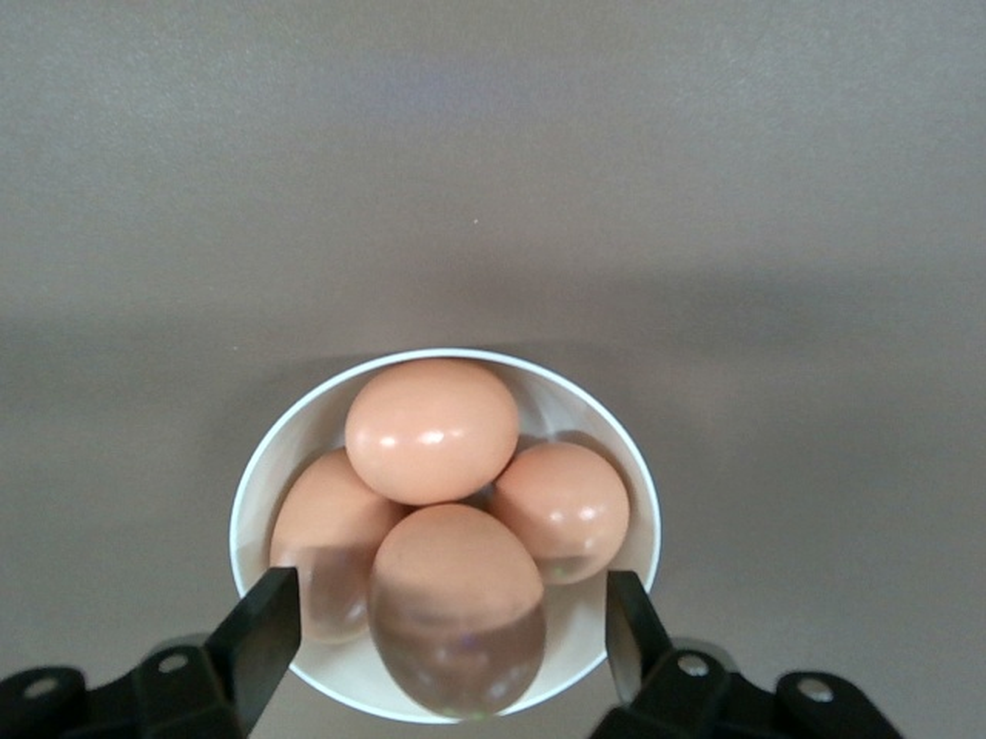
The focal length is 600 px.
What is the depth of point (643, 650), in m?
0.116
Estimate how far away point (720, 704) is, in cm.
9.8
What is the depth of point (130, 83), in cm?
16.9
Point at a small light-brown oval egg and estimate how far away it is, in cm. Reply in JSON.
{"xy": [560, 496], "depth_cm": 17.2}
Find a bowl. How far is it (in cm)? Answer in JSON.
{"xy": [560, 411], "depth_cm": 19.1}
